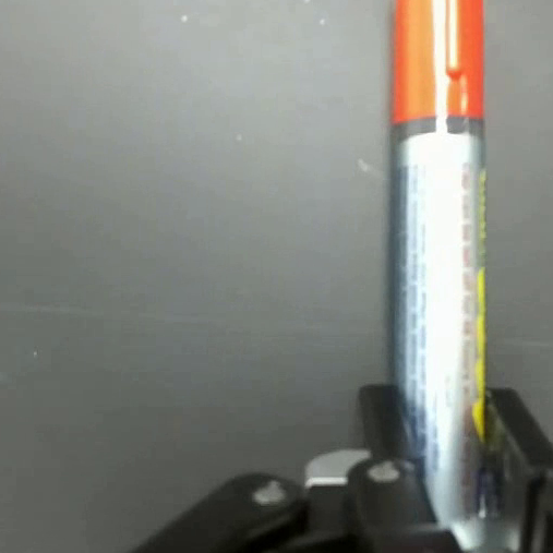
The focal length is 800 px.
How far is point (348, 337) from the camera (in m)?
0.188
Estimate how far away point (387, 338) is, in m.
0.187
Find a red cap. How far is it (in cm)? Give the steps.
Pixel: (439, 80)
Endpoints: (394, 38), (482, 38)
Span in pixels = 482 - 394 = 88 px
Real span ≈ 1.8 cm
Distance = focal length × real span / span in pixels = 800 × 1.8 / 88 = 16.4 cm
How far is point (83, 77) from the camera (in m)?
0.189
